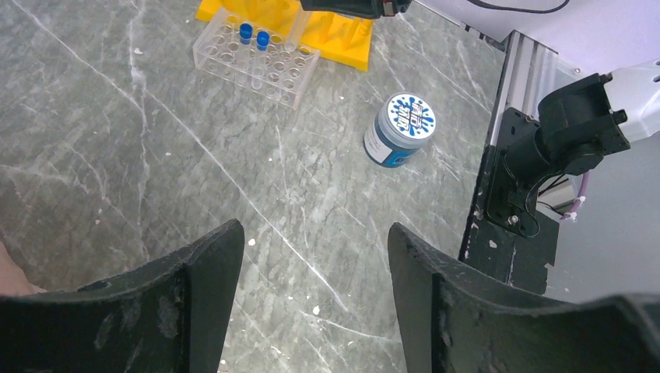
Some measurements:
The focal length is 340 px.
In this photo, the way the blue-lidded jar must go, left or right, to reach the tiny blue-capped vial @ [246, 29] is left.
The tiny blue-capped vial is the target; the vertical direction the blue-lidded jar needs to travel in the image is up.
